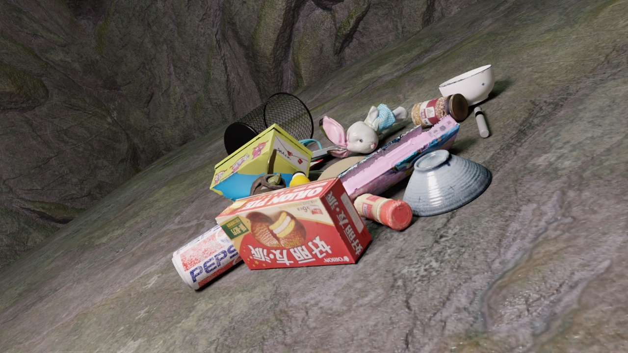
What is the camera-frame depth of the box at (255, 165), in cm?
101.2
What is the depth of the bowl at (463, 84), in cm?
95.8
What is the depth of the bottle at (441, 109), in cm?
94.4
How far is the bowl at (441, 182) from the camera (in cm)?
67.0
